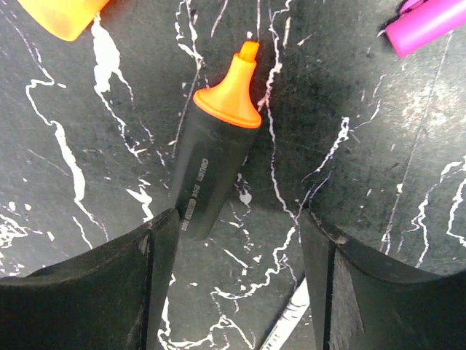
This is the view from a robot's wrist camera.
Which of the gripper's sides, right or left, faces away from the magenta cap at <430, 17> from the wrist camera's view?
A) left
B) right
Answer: A
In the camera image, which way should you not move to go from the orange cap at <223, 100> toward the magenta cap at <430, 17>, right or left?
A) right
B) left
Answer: B
